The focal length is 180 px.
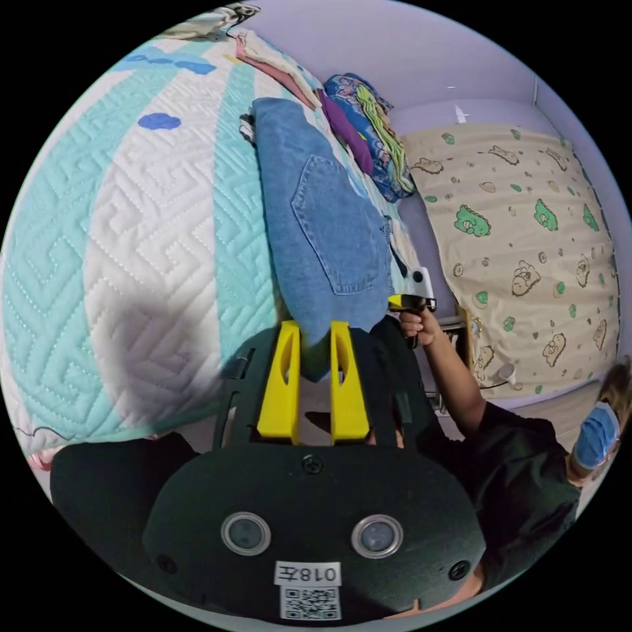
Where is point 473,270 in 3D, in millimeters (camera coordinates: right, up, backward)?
(1223, 405, -1121)

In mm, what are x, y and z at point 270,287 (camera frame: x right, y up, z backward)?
(-46, 33, -174)

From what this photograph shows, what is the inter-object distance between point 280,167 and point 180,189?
0.11m

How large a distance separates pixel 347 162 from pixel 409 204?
110.8cm

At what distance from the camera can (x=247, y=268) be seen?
155mm

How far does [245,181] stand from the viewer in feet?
0.50

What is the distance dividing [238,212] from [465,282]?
1.64 metres

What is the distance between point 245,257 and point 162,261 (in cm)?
7.3

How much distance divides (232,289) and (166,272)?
5.5 centimetres

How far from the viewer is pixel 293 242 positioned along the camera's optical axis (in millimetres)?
163

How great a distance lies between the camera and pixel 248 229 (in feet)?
0.51

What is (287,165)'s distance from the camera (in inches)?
6.20

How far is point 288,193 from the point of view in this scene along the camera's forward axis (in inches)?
6.25

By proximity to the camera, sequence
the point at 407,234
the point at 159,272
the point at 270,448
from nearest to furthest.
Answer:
the point at 270,448, the point at 159,272, the point at 407,234

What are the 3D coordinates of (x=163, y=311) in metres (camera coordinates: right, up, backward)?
(-0.100, 0.006, -0.095)

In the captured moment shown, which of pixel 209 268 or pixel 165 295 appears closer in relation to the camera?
pixel 165 295

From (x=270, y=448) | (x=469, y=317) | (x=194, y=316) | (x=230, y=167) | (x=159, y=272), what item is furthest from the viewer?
(x=469, y=317)

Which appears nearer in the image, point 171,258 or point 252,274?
point 171,258

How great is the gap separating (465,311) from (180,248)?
4.574 ft

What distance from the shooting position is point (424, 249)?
1.35 metres

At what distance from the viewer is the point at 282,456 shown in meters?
0.05

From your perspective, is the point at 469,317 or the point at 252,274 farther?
the point at 469,317

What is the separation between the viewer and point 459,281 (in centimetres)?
120.6
